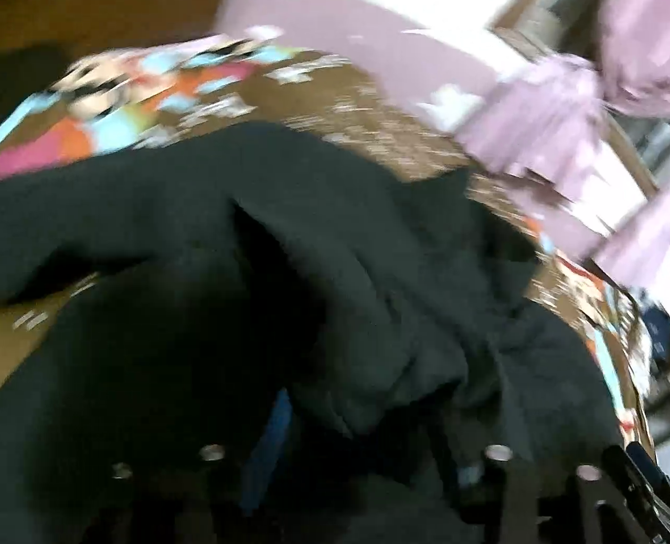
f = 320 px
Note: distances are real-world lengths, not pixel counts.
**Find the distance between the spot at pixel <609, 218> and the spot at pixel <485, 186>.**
Roughly 755 mm.

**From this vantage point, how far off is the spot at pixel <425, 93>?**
Roughly 908 mm.

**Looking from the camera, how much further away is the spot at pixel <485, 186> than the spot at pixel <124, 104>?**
Roughly 377 mm.

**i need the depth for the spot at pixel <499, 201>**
Roughly 655 mm.

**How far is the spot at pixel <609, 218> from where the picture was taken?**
Roughly 916 mm.

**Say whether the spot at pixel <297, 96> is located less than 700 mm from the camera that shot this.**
Yes.

